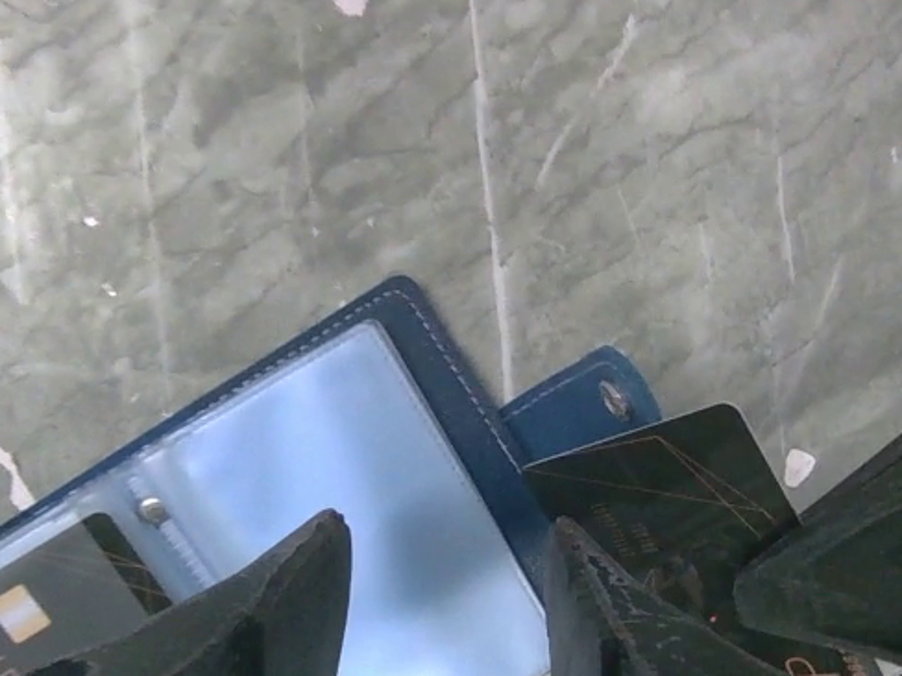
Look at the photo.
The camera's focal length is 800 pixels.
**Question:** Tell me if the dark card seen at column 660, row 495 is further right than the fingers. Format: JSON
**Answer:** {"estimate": true}

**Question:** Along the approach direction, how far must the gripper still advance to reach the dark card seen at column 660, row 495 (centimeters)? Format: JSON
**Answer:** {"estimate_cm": 1.1}

